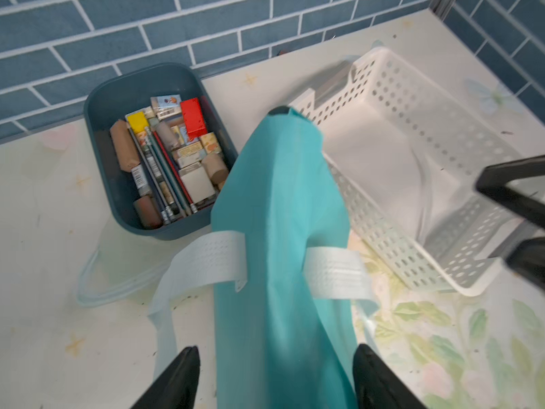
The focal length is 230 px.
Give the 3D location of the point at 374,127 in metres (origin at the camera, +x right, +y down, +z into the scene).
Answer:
(0.182, -0.126, 0.413)

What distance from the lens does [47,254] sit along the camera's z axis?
1.042 ft

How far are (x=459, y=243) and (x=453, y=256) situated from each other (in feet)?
0.089

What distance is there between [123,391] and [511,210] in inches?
15.55

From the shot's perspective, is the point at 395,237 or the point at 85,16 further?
the point at 85,16

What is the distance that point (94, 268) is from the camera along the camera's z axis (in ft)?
1.022

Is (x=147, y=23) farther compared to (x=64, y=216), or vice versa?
(x=147, y=23)

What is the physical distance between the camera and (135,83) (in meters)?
0.367

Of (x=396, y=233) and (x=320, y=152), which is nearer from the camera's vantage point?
(x=320, y=152)

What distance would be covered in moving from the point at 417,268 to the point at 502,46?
1.785 feet

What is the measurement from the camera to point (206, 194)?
31.7 cm

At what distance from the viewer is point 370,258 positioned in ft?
1.052

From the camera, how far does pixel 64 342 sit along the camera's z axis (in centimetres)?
27.6

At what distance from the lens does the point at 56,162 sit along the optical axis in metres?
0.373

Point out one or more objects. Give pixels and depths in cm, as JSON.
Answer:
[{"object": "white perforated basket", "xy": [416, 262], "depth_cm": 26.0}, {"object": "dark blue bin", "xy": [104, 106], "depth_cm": 35.8}]

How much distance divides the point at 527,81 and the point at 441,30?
19.9 cm

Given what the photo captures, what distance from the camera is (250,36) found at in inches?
17.57

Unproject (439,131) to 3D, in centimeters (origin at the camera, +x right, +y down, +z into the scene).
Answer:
(26.4, -10.7, 36.3)
